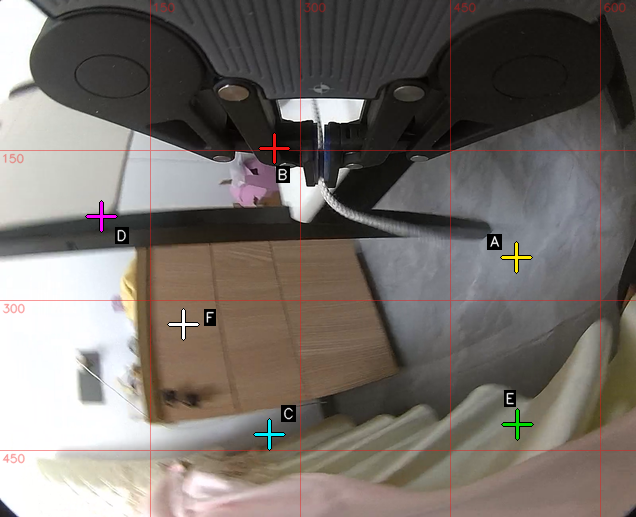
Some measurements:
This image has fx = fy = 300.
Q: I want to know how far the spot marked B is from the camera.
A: That's 0.092 m.
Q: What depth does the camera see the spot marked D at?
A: 0.225 m, roughly.
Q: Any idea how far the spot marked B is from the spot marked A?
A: That's roughly 0.509 m.
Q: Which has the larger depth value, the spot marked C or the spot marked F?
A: It would be the spot marked C.
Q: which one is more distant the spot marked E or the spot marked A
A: The spot marked A, it's more distant.
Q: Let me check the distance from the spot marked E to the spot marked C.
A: Somewhere around 0.827 m.
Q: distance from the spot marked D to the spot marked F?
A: The distance is about 0.338 m.
